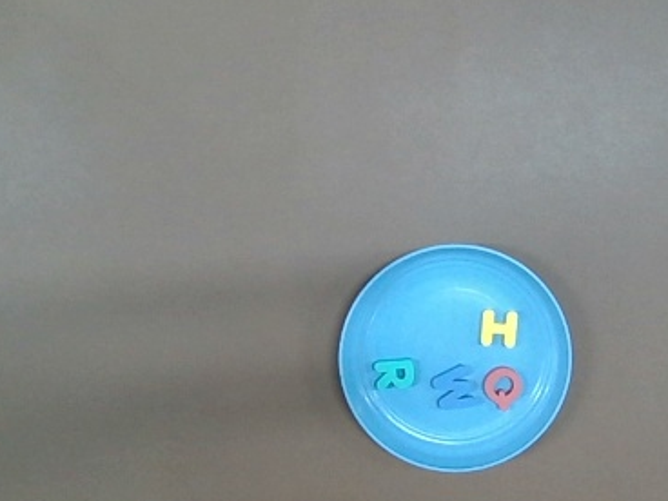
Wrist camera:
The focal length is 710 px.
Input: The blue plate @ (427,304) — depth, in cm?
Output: 60.3 cm
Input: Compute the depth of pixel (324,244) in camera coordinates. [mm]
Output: 616 mm
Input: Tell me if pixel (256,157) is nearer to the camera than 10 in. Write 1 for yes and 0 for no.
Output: 0
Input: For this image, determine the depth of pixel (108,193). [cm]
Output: 63.9 cm
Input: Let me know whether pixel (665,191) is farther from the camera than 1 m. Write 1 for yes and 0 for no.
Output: 0
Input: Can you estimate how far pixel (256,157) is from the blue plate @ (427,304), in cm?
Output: 19.3 cm
